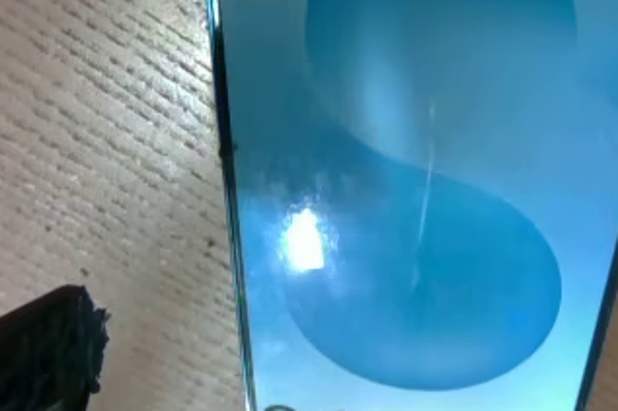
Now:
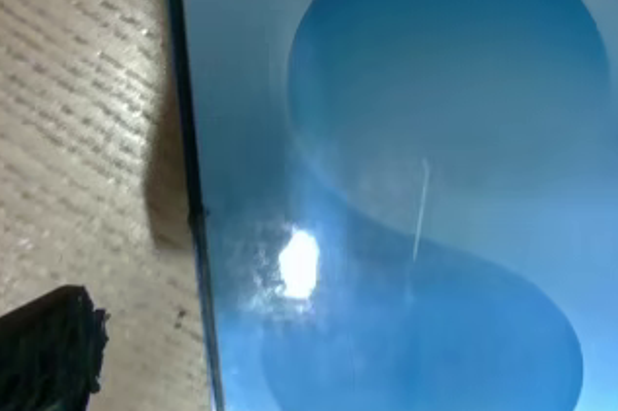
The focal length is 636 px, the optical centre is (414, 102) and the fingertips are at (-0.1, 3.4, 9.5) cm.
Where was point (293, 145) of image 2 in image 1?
[308, 86]
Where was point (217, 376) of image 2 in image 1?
[243, 303]
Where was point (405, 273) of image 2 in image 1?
[410, 204]
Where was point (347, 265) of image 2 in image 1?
[360, 197]
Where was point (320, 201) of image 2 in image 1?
[336, 137]
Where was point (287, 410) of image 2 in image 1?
[307, 333]
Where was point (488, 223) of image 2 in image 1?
[478, 155]
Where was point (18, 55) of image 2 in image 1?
[73, 12]
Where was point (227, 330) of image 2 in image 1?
[252, 261]
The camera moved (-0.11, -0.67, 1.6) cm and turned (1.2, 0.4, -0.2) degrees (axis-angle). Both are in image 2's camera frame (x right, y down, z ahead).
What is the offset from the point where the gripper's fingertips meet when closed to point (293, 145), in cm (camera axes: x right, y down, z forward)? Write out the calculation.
Match in image 1: (308, 86)
Lens distortion: small
Without the rotation = (308, 86) rotated by (-1.2, -0.4, 0.2) degrees = (303, 99)
Shift in y = 99 − 145 = -46 px
Pixels from centre = 99 − 102 = -3 px
Depth = (focal length × move down − pixels from centre × move ahead) / shift = (636 × (-0.67) − (-3) × 1.6) / (-46) = (-426.12 − (-4.8)) / (-46) = -421.32 / (-46) = 9.2 cm
Right of the camera = (x − centre x) × depth / focal length = (293 − 414) × 9.2 / 636 = -1.8 cm
Down from the camera = (y − centre y) × depth / focal length = (145 − 102) × 9.2 / 636 = 0.6 cm
Offset = (right, down, depth) − fingertips = (-1.8, 0.6, 9.2) − (-0.1, 3.4, 9.5) = (-1.7, -2.8, -0.3) cm
Would the fingertips close on that exact spot? no
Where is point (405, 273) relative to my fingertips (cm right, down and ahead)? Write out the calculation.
Match in image 1: (410, 204)
Lens distortion: small
Without the rotation = (410, 204) rotated by (-1.2, -0.4, 0.2) degrees = (405, 218)
Shift in y = 218 − 273 = -55 px
Pixels from centre = 218 − 102 = 116 px
Depth = (focal length × move down − pixels from centre × move ahead) / shift = (636 × (-0.67) − 116 × 1.6) / (-55) = (-426.12 − 185.6) / (-55) = -611.72 / (-55) = 11.1 cm
Right of the camera = (x − centre x) × depth / focal length = (405 − 414) × 11.1 / 636 = -0.2 cm
Down from the camera = (y − centre y) × depth / focal length = (273 − 102) × 11.1 / 636 = 3.0 cm
Offset = (right, down, depth) − fingertips = (-0.2, 3.0, 11.1) − (-0.1, 3.4, 9.5) = (-0.1, -0.4, 1.6) cm
Would the fingertips close on that exact spot? no
